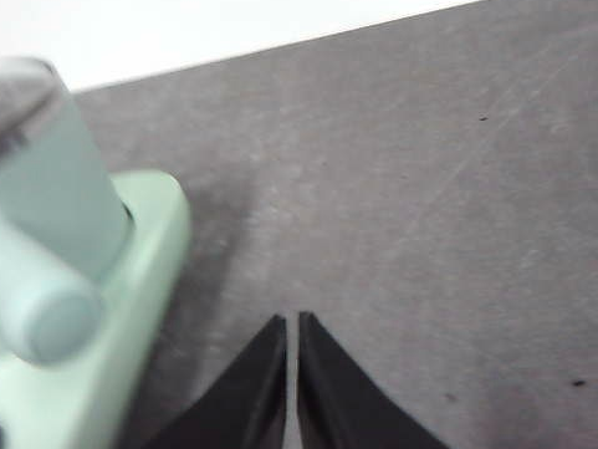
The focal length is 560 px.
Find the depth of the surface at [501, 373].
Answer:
The depth is 25.3 centimetres.
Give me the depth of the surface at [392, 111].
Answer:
48.0 centimetres.
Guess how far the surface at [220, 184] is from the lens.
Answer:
45.4 centimetres from the camera.
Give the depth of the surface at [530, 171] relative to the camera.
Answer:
The surface at [530, 171] sits about 36.2 centimetres away.
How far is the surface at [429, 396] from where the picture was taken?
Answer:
The surface at [429, 396] sits about 25.4 centimetres away.
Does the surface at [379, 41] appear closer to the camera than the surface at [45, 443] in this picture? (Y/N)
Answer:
N
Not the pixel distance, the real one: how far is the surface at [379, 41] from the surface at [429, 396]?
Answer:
~46.5 centimetres
